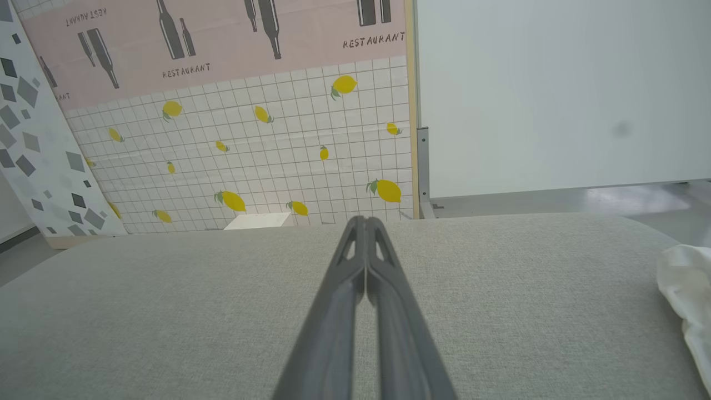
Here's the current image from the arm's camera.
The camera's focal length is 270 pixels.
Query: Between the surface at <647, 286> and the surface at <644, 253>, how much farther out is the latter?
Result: Looks like 46 mm.
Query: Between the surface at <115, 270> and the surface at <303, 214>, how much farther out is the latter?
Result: Looks like 577 mm.
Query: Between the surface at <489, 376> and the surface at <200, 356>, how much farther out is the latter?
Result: Looks like 42 mm.
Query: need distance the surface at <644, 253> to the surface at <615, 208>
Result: 914 mm or so.
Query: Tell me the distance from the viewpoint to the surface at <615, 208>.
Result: It's 983 mm away.
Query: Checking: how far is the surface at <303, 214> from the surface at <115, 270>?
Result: My estimate is 604 mm.
